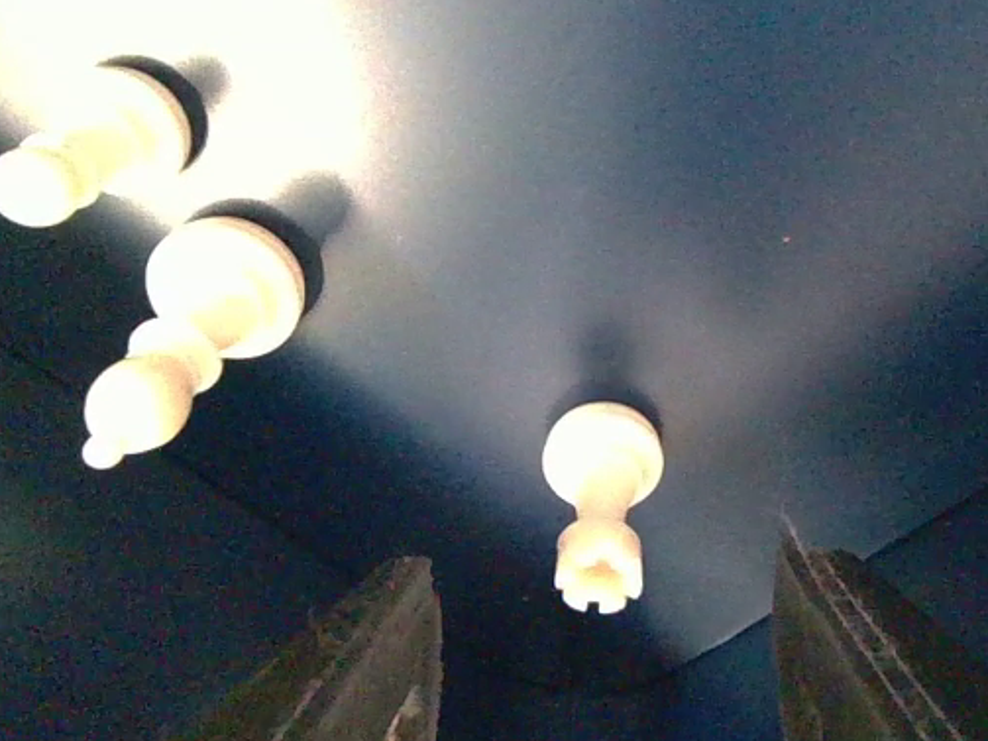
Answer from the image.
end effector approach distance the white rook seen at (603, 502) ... 0.8 inches
